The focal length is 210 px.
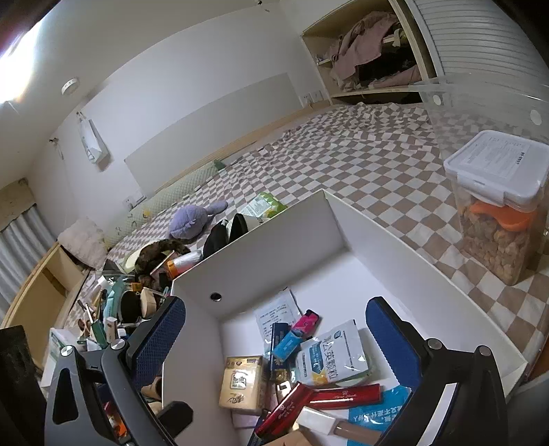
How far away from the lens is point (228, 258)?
0.970ft

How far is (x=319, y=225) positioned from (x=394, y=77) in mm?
1064

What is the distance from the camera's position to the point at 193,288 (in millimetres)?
299

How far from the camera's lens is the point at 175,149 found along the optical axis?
1.145m

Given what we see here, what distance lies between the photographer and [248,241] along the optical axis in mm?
294

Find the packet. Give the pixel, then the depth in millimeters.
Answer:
(240, 383), 195 millimeters

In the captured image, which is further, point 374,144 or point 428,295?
point 374,144

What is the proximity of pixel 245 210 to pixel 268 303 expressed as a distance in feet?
0.846

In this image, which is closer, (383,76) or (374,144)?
(374,144)

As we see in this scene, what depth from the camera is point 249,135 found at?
1.251 m

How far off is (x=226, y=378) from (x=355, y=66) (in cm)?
131.2

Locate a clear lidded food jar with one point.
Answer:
(499, 207)

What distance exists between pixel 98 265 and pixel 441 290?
56.92 inches

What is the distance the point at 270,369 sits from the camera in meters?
0.215

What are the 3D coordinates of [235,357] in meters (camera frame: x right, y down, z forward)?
(-0.050, 0.170, 0.230)

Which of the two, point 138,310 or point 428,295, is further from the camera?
point 138,310

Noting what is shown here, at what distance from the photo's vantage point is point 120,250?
0.962 metres

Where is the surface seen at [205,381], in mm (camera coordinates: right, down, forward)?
(-86, 191, 199)

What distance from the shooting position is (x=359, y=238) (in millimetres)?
252
